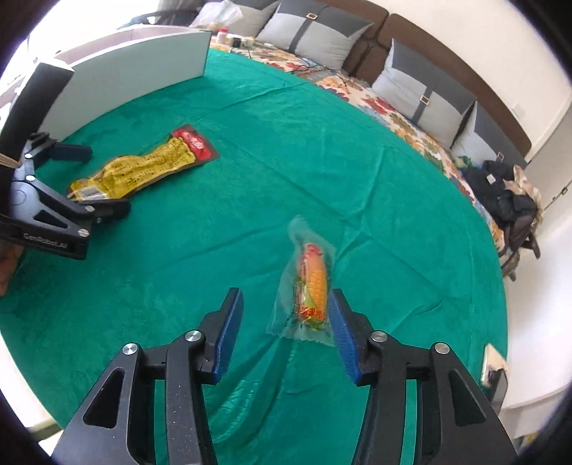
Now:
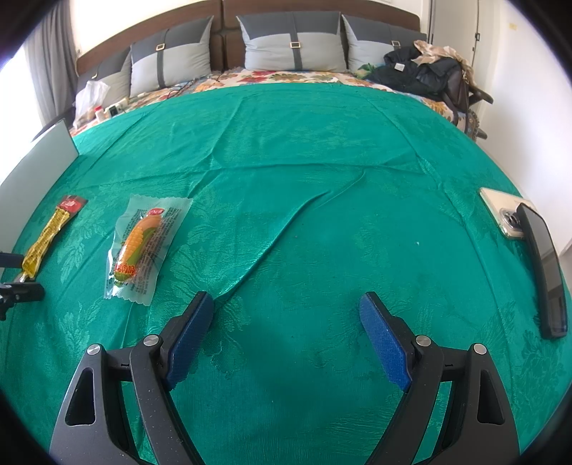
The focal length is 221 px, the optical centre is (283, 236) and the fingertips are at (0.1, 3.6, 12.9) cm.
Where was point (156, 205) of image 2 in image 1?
[313, 240]
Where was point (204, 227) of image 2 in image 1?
[353, 293]
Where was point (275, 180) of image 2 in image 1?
[400, 276]
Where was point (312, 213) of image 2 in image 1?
[412, 319]
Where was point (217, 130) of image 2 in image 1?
[365, 177]
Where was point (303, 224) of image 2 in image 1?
[406, 325]
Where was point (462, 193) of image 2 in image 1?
[477, 342]
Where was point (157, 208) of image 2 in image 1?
[315, 246]
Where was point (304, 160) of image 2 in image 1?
[418, 266]
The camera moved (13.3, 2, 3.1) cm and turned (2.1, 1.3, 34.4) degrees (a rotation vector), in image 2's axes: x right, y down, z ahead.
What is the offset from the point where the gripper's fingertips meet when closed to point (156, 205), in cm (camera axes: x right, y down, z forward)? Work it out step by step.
Same point in image 1: (313, 240)
Lens distortion: too large to triangulate
Depth by eye ≈ 16.1 cm
Right of the camera ≈ -10.6 cm
Down from the camera ≈ -2.6 cm
From the fingertips = (right, down, depth) - fingertips = (-10.6, -2.6, 16.1) - (0.1, 3.6, 12.9) = (-10.7, -6.2, 3.2) cm
Would the fingertips close on that exact spot? no
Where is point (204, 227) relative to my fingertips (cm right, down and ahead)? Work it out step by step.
Same point in image 1: (353, 293)
Lens distortion: small
With the camera's turn undone = (353, 293) rotated by (-2.1, -1.3, -34.4) degrees = (370, 253)
Shift in x = 370 - 204 = 166 px
Pixels from centre = 370 - 283 = 87 px
Depth = (focal length × move right - pixels from centre × move ahead) / shift = (221 × 13.3 - 87 × 3.1) / 166 = (2939.3 - 269.7) / 166 = 2669.6 / 166 = 16.1 cm
Right of the camera ≈ -6.0 cm
Down from the camera ≈ -0.7 cm
From the fingertips = (right, down, depth) - fingertips = (-6.0, -0.7, 16.1) - (0.1, 3.6, 12.9) = (-6.1, -4.3, 3.2) cm
Would the fingertips close on that exact spot? no
